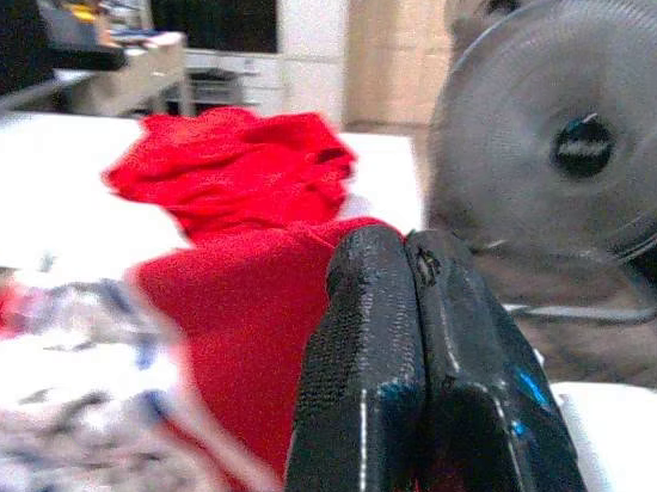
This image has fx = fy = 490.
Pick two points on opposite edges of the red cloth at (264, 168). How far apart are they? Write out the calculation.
Physical size ≈ 28.8 cm
Opposite edges: (112, 186), (353, 158)
Size in pixels = √((353 − 112)² + (186 − 158)²) = 243 px
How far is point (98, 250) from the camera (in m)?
0.381
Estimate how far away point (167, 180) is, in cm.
53.6
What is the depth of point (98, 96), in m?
1.154
